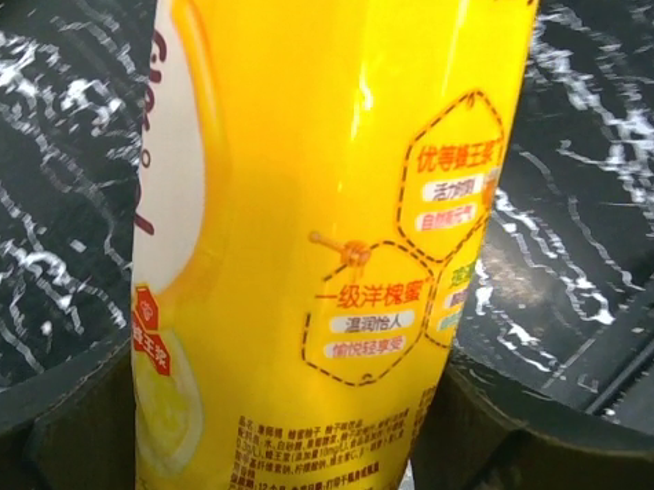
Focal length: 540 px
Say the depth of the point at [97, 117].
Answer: approx. 0.382 meters
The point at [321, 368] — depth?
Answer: approx. 0.078 meters
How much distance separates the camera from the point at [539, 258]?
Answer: approx. 0.419 meters
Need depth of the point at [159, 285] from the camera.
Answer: approx. 0.081 meters
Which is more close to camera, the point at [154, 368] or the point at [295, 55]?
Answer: the point at [295, 55]
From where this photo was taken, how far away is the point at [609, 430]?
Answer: approx. 0.075 meters
